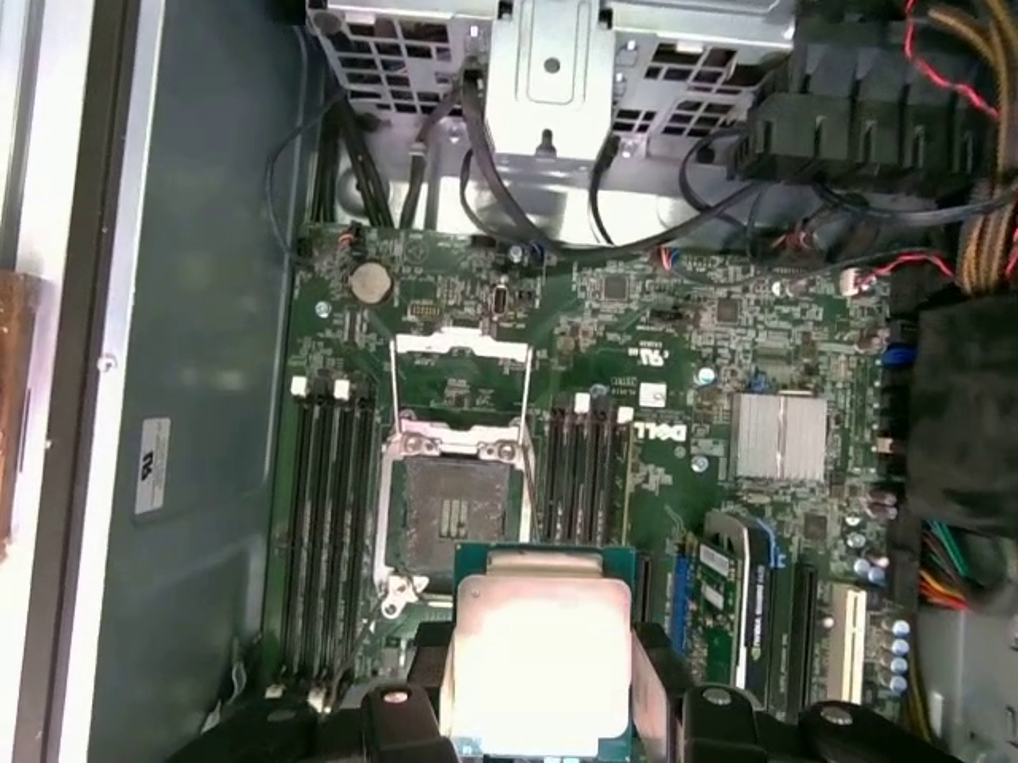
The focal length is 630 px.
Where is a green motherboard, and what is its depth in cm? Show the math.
Location: (616, 404)
Edge pixels: (278, 452), (869, 490)
Size in the image = √((869 - 278)² + (490 - 452)²) = 592 px
True size ≈ 29.8 cm
Distance = focal length · true size / size in the image = 630 · 29.8 / 592 = 31.7 cm
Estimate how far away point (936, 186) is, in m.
0.267
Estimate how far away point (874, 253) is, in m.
0.318
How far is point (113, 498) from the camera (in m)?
0.167
